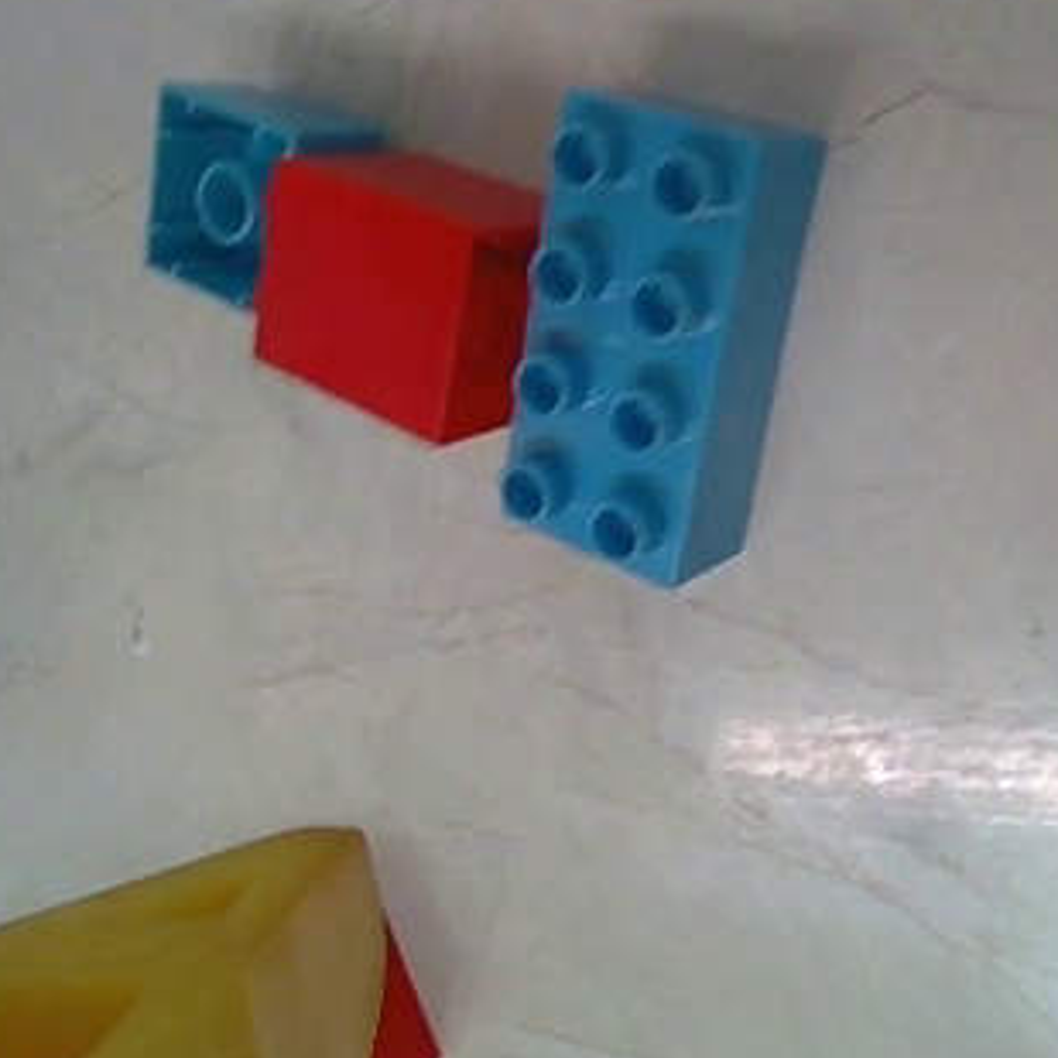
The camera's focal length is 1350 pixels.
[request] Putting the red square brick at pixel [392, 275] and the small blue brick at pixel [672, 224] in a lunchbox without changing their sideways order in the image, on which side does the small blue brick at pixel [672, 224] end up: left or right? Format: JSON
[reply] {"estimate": "right"}
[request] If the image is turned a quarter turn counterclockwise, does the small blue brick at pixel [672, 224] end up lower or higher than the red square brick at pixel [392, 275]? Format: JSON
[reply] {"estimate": "higher"}
